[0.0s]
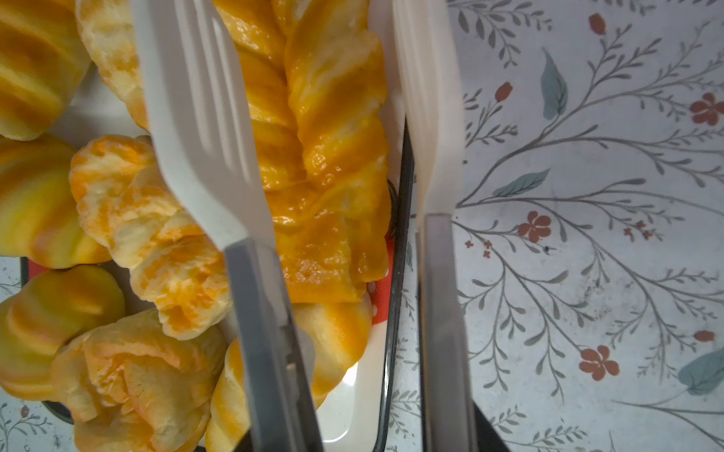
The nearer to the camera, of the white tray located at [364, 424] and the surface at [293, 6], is the surface at [293, 6].
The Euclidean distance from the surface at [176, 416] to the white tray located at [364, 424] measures 10.2 cm.
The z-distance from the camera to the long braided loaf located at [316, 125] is 14.4 cm.
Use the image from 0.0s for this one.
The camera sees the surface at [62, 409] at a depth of 22.9 cm.
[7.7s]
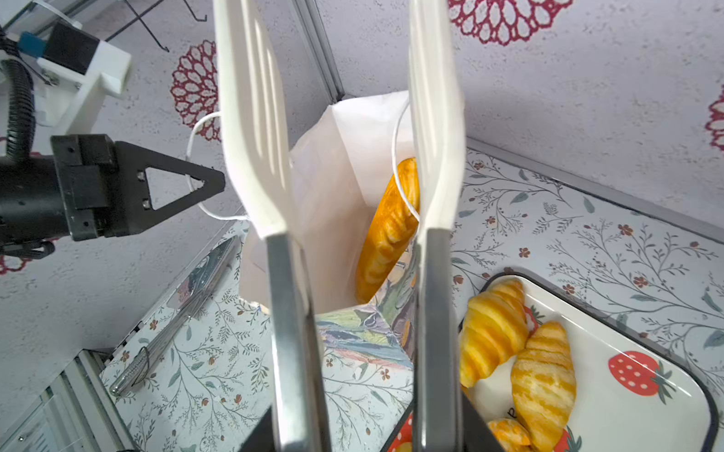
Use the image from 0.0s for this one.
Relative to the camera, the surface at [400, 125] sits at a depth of 16.3 cm.
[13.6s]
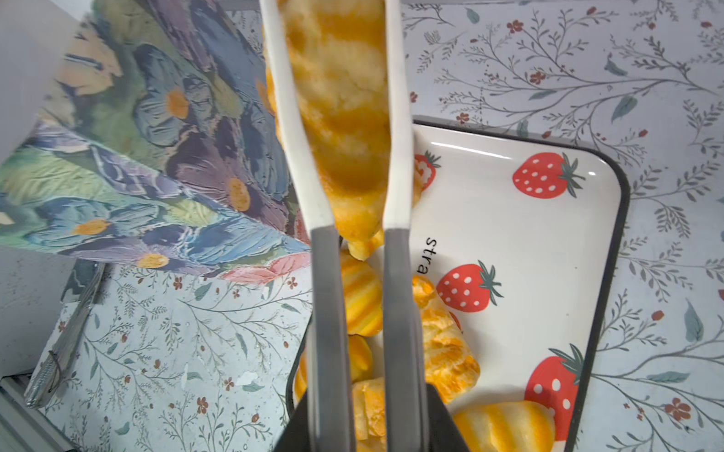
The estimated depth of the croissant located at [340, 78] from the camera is 11.1 cm.
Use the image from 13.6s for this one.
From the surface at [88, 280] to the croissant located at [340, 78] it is 60.2 cm.
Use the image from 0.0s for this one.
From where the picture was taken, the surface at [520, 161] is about 16.0 cm away.
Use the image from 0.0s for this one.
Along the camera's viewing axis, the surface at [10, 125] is 17.5 cm out.
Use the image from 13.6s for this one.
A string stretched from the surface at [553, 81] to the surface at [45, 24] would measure 47.7 cm.
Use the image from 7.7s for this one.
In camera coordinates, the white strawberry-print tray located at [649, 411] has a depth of 34.2 cm.
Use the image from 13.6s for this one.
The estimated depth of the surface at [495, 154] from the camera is 33.6 cm.
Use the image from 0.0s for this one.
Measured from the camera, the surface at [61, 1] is 17.1 cm away.
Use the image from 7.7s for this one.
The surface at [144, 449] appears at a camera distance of 47.7 cm.
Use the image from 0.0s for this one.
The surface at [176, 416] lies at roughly 16.4 cm from the camera.
